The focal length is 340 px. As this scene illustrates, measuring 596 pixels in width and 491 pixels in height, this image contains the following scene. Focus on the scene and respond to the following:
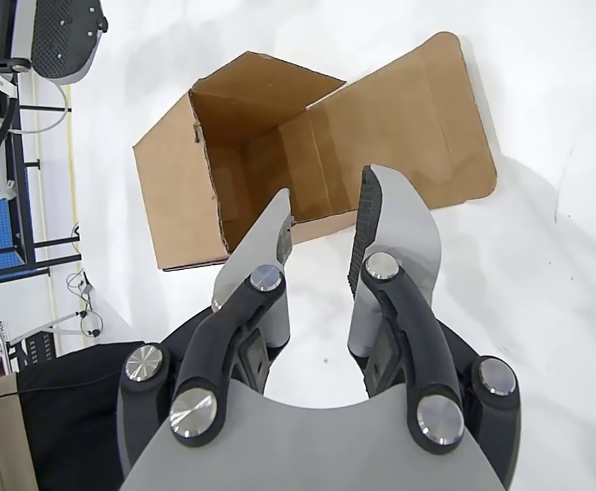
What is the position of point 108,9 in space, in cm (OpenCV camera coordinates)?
(-25.5, -30.6, 40.5)

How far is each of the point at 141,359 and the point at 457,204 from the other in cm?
13.7

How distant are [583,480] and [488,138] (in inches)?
6.09

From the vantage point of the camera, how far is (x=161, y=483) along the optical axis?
0.059 metres

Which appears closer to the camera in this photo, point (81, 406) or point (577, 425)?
point (577, 425)

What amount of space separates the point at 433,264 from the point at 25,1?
0.248m

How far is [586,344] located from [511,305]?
3.1cm

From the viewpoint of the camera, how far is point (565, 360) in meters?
0.136

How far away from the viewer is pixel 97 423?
0.727 metres

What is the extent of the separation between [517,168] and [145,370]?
0.487 ft

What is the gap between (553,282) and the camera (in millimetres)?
133

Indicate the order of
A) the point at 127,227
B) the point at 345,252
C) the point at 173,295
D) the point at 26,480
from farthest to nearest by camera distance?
the point at 26,480 > the point at 127,227 > the point at 173,295 > the point at 345,252

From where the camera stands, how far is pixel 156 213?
20.5 cm

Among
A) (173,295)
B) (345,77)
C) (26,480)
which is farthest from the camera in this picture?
(26,480)

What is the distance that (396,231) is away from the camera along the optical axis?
9.5 centimetres

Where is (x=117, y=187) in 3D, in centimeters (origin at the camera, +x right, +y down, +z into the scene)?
(-26.0, -8.1, 48.5)

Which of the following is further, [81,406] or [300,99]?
[81,406]

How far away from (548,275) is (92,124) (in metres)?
0.609

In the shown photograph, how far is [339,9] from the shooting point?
174 mm

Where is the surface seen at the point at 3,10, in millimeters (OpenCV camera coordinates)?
(-167, -129, 170)

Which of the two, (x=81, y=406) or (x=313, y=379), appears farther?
(x=81, y=406)

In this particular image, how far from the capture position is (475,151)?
0.140m

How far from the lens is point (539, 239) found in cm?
13.2
